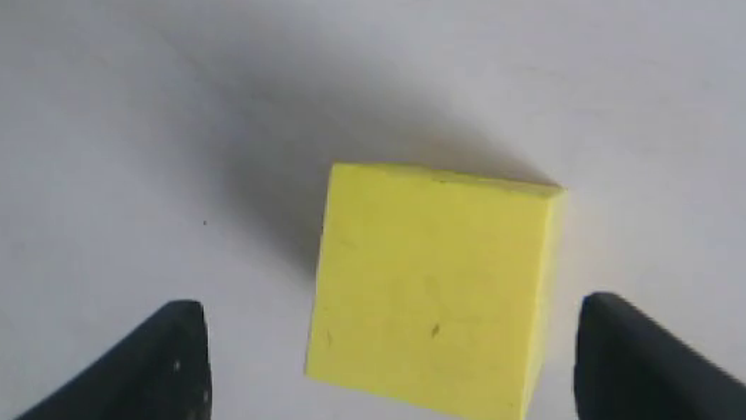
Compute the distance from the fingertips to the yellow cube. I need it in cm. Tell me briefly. Distance from the fingertips to the yellow cube: 6.4 centimetres.
